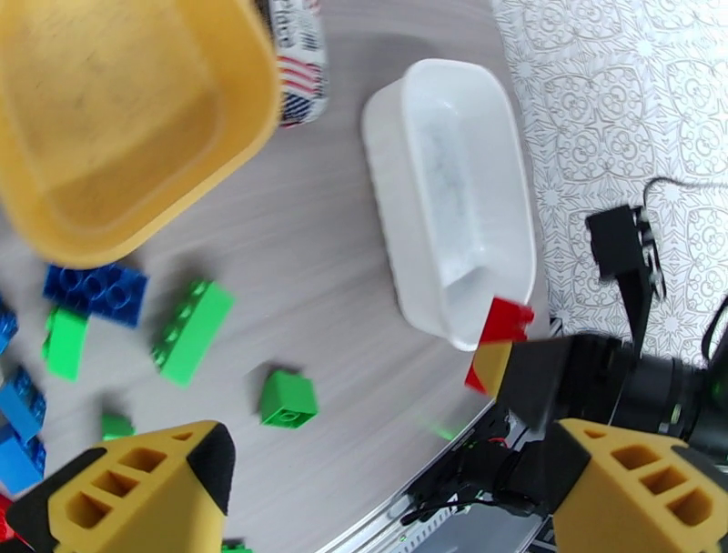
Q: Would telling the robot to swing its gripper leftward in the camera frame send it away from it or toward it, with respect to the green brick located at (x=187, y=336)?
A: toward it
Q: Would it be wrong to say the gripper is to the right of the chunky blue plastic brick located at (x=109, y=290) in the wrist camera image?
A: no
